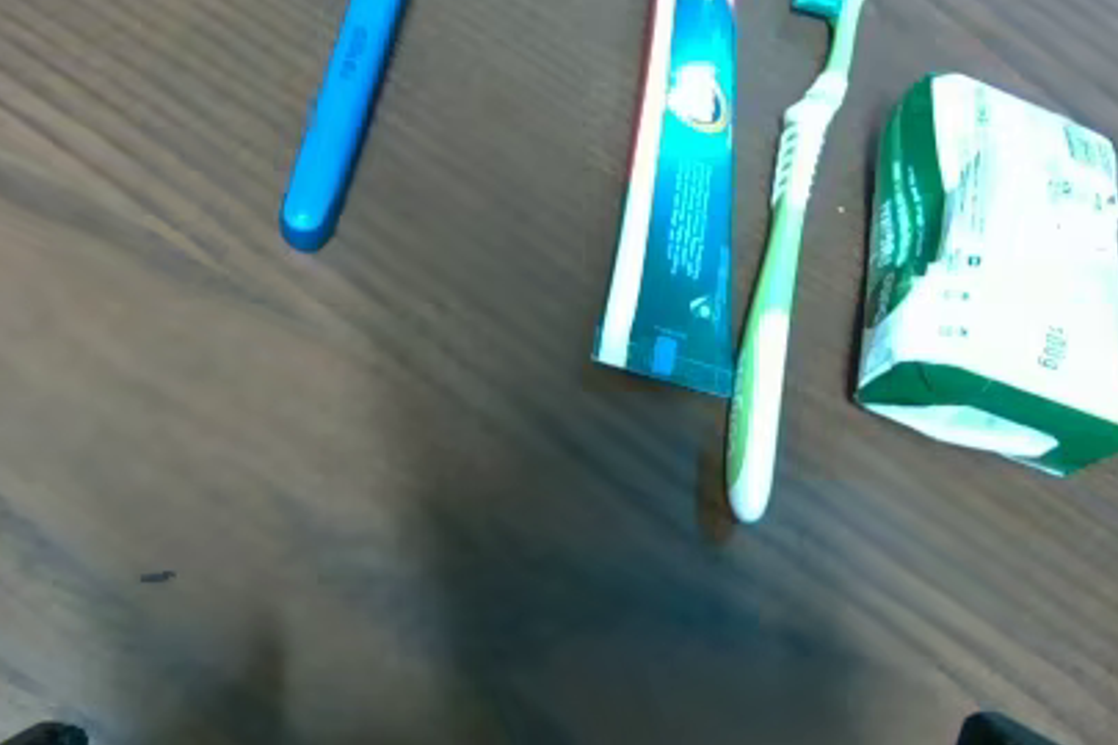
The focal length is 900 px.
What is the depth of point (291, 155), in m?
0.204
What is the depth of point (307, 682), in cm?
16.5
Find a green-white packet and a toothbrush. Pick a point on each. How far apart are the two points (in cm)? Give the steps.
Green-white packet: pixel (995, 313), depth ≈ 18.7 cm
Toothbrush: pixel (810, 120), depth ≈ 23.0 cm
Difference in the image plane ≈ 6.1 cm
Depth difference = 23.0 - 18.7 = 4.3 cm
Distance = sqrt(difference in the image plane^2 + depth difference^2) = sqrt(6.1^2 + 4.3^2) = 7.5 cm
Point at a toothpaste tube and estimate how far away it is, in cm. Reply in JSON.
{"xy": [669, 324], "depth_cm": 19.9}
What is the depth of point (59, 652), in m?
0.159
